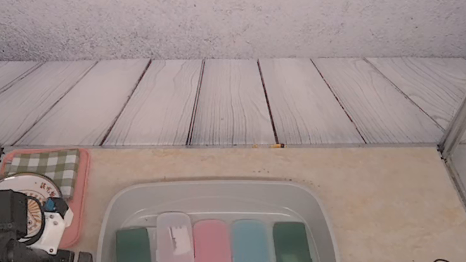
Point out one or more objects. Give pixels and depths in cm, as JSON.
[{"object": "green checkered cloth", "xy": [62, 167], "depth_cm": 117.5}, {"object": "round patterned ceramic plate", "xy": [35, 188], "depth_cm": 112.1}, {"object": "pink plastic tray", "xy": [84, 157], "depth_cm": 120.8}]
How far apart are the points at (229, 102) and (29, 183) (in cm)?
51.4
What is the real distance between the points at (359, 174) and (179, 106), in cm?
47.7
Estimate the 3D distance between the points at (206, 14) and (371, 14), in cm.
34.4
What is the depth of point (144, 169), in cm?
119.2
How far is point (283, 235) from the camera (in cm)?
104.9
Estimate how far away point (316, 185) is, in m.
1.15
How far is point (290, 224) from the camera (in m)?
1.06
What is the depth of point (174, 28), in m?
1.02
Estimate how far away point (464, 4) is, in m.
0.98
